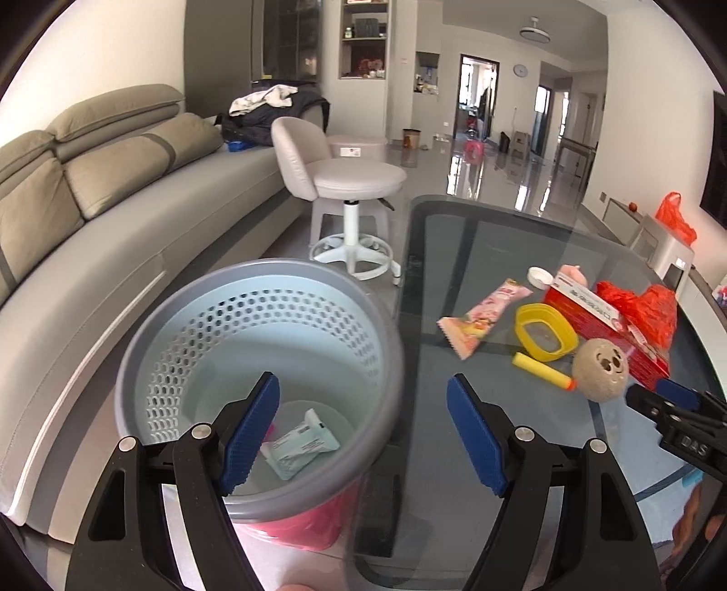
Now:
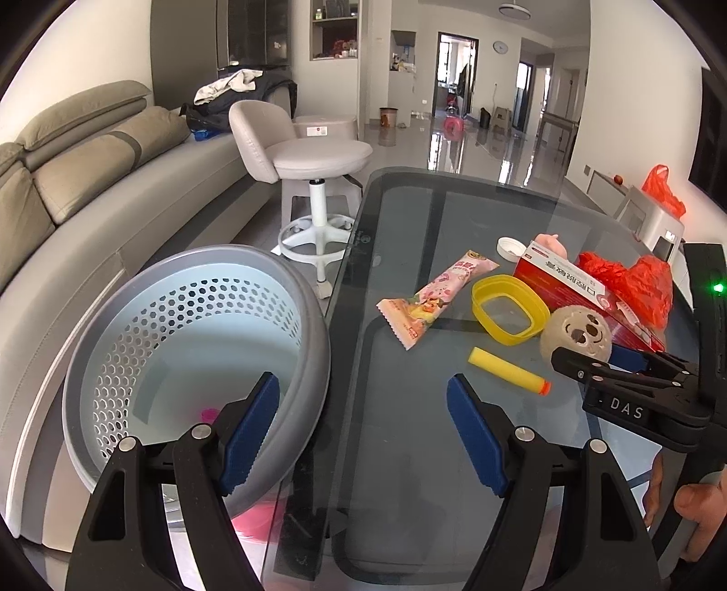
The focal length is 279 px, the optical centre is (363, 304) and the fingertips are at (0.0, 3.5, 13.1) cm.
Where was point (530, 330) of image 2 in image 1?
[561, 350]
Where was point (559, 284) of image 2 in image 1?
[580, 309]
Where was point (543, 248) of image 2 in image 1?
[568, 278]
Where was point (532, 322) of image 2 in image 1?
[562, 344]
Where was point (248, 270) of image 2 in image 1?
[313, 283]
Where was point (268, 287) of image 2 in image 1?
[334, 300]
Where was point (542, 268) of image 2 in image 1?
[567, 296]
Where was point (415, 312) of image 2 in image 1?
[469, 329]
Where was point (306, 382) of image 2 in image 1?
[382, 387]
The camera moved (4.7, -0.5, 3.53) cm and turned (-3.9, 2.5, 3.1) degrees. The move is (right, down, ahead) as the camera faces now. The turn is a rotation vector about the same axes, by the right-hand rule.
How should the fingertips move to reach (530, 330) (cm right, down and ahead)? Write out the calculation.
In image 1: (561, 350)
Lens distortion: too large to triangulate
Depth ≈ 21.8 cm
Right of the camera ≈ 15.0 cm
Down from the camera ≈ 2.3 cm
From the fingertips = (right, down, depth) − fingertips = (15.0, 2.3, 21.8) − (0.0, 3.5, 13.1) = (15.0, -1.2, 8.7) cm
Is that point where the fingertips would close? no
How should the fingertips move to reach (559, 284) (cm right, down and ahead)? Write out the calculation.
In image 1: (580, 309)
Lens distortion: too large to triangulate
Depth ≈ 22.2 cm
Right of the camera ≈ 19.0 cm
Down from the camera ≈ -1.9 cm
From the fingertips = (right, down, depth) − fingertips = (19.0, -1.9, 22.2) − (0.0, 3.5, 13.1) = (19.0, -5.4, 9.1) cm
Is that point where the fingertips would close? no
